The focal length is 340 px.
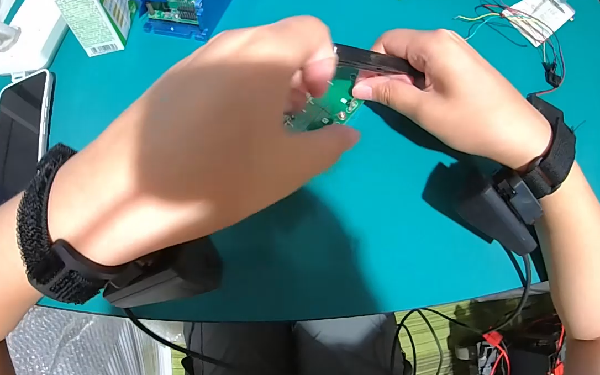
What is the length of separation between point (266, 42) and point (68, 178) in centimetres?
9.1

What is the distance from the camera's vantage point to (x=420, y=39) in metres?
0.19

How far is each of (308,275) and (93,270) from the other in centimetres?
14.8

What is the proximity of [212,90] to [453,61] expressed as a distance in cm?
14.9

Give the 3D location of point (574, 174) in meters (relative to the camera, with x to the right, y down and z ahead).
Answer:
(0.197, -0.009, 0.185)

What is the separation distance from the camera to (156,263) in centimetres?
13.8

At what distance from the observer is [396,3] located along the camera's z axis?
12.11 inches

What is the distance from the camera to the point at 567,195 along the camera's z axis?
184 mm

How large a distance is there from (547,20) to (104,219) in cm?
51.6

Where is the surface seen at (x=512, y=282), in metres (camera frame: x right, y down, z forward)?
(0.177, 0.080, 0.237)

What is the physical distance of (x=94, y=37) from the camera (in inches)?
9.83

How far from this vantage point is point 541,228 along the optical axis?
0.705 ft

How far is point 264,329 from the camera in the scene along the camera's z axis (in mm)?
458

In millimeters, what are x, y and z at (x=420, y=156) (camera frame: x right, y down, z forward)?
(96, -24, 259)

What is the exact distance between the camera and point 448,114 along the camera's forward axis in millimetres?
197

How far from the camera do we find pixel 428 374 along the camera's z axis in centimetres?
89.6
